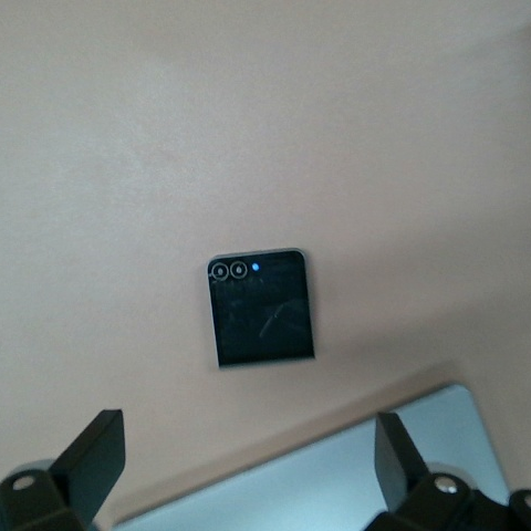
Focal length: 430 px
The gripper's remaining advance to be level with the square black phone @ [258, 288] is 16 cm.
